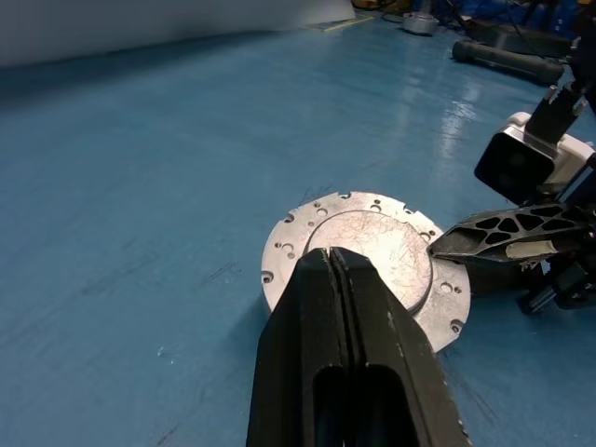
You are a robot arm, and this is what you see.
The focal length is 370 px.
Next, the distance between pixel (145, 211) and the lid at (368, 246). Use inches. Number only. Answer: 6.4
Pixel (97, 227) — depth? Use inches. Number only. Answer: 9.0
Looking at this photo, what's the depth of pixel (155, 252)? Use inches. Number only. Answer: 8.6
